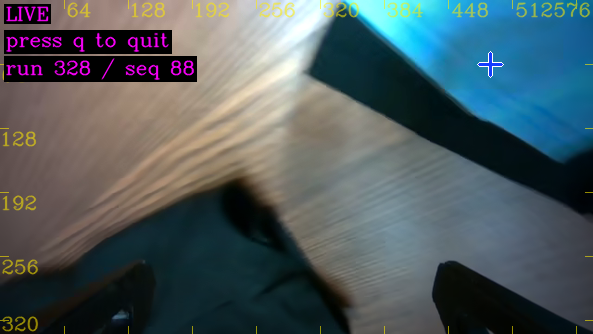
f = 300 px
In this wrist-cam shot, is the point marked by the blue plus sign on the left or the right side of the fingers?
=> right
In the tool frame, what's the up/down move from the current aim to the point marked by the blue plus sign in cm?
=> 5.8 centimetres up
